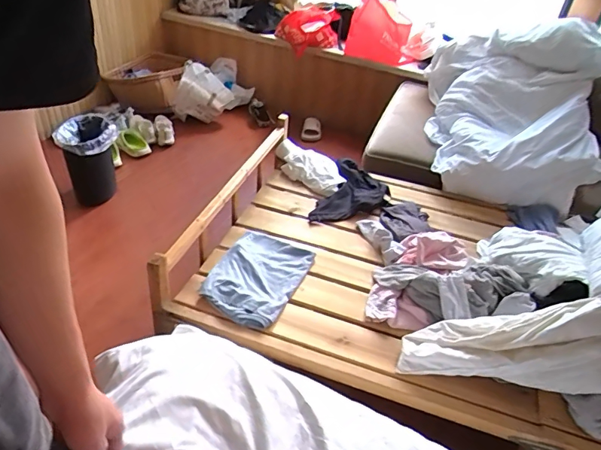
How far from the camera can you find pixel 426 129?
217.4 cm

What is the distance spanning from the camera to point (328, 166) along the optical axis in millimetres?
1799

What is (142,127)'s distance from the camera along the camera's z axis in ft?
8.510

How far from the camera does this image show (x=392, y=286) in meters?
1.332

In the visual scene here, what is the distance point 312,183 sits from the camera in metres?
1.763

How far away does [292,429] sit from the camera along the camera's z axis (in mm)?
774

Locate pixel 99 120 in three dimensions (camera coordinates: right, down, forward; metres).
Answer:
(-0.886, -0.458, 2.018)

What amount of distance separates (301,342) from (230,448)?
474 mm

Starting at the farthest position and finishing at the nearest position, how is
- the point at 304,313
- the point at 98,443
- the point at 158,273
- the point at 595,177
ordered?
1. the point at 595,177
2. the point at 304,313
3. the point at 158,273
4. the point at 98,443

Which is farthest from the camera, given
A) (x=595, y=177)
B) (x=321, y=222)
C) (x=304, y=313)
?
(x=595, y=177)

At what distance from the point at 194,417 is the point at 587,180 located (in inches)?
80.85

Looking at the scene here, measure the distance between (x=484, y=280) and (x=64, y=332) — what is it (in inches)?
46.67

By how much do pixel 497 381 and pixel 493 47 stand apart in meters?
1.725

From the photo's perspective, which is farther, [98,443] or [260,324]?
[260,324]

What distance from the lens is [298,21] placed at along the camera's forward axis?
104.61 inches

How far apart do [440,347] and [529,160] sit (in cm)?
101.7

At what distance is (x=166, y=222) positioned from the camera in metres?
2.161

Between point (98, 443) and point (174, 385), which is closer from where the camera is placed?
point (98, 443)

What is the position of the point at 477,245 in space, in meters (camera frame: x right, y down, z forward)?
(0.623, 0.073, 1.612)

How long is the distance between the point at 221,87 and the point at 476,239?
1831 millimetres

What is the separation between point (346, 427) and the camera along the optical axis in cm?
79.8

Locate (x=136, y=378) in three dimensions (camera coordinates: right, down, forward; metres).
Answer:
(-0.300, 0.282, 0.839)

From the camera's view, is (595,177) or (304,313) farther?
(595,177)
